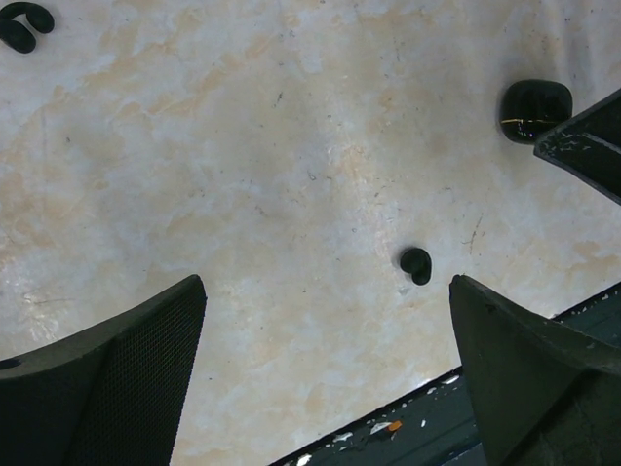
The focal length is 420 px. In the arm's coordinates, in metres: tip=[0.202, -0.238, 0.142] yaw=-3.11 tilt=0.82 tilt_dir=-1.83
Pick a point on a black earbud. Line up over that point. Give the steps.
Black earbud: at (9, 29)
Spot straight below the gripper: (269, 244)
Gap right in the picture: about -0.131 m
Gap up in the picture: about 0.114 m
Picture right, in the arm's axes = (cos(yaw), sin(yaw)) = (cos(-3.11), sin(-3.11)) = (-1.000, -0.032)
Picture up, in the arm's axes = (-sin(yaw), cos(yaw)) = (0.032, -1.000)
Move = gap right * picture right + gap up * picture up = -0.131 * (-1.000, -0.032) + 0.114 * (0.032, -1.000) = (0.135, -0.110) m
Goal = tip + move = (0.202, -0.238) + (0.135, -0.110) = (0.337, -0.348) m
Length of the move = sqrt(0.135^2 + (-0.110)^2) = 0.174 m
Lined up to begin with (within 0.02 m)? 0.174 >= 0.02, so no
